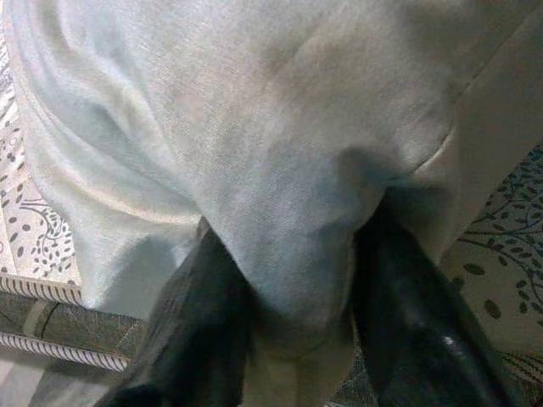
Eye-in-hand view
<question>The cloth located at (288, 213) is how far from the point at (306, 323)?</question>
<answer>Best guess: 2.6 centimetres.</answer>
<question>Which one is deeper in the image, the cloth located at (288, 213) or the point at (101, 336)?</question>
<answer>the point at (101, 336)</answer>
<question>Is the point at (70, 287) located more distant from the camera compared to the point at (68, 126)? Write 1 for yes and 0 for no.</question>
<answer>1</answer>
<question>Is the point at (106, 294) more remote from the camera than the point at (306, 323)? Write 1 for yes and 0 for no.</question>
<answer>1</answer>
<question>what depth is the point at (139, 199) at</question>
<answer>It's 11.2 centimetres away.</answer>
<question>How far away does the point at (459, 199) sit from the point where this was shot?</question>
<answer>Roughly 7.4 centimetres.</answer>
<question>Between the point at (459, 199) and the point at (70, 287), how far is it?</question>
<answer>It comes to 22.9 centimetres.</answer>
